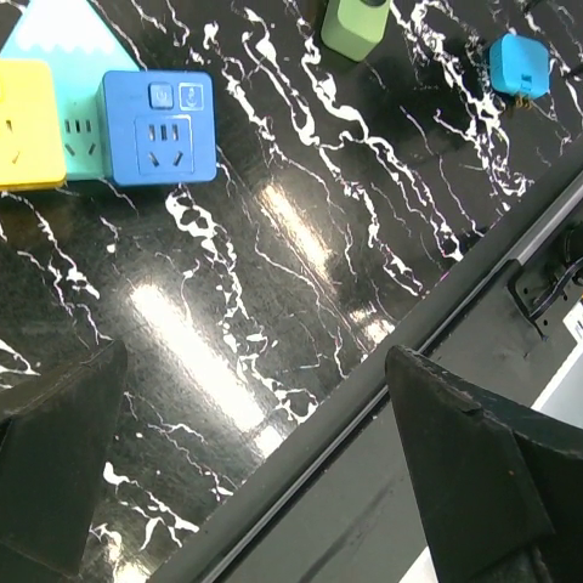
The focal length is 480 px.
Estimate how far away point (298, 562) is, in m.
0.365
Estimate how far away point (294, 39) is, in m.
0.400
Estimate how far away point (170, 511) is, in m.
0.336
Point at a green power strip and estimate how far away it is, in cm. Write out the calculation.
Position in the image: (354, 24)
Opposite edges: (322, 30), (384, 30)
Span in the image = 384 - 322 = 62 px
Actual span ≈ 5.2 cm
Distance from the camera = focal length · actual span / span in the image = 480 · 5.2 / 62 = 40.3 cm
